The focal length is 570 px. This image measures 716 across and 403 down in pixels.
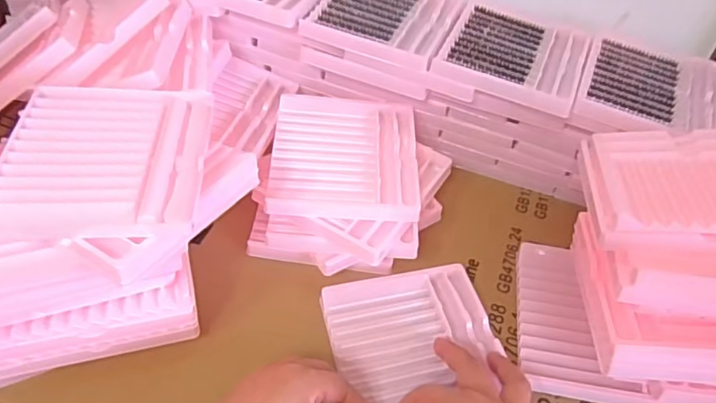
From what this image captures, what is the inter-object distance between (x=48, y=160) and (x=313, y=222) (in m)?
0.20

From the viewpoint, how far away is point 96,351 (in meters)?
0.41

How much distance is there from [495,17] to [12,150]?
1.516 feet

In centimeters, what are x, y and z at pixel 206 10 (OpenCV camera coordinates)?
(-15.1, -19.2, 57.8)

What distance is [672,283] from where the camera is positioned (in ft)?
1.28

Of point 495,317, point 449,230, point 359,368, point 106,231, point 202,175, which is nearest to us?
point 106,231

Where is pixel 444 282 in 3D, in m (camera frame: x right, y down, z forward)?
(0.076, 0.071, 0.504)

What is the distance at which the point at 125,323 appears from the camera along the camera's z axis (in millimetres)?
400

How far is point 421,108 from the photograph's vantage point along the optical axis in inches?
23.04

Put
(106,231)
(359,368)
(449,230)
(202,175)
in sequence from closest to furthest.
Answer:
1. (106,231)
2. (202,175)
3. (359,368)
4. (449,230)

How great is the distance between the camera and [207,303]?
0.47 metres

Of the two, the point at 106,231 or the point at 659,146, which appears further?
the point at 659,146

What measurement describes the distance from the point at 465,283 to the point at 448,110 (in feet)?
0.60

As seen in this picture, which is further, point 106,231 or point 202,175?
point 202,175

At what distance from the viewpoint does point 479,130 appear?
58.2cm

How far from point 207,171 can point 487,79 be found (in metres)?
0.27

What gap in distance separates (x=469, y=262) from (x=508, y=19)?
0.26m

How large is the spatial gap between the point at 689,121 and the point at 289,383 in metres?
0.41

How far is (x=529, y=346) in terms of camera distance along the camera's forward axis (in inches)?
18.55

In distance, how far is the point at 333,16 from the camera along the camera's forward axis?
57.1 centimetres

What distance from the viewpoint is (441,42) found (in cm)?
55.4

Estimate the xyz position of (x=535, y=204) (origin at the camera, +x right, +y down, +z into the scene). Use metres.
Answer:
(0.184, 0.003, 0.593)

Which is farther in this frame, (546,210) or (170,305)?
(546,210)
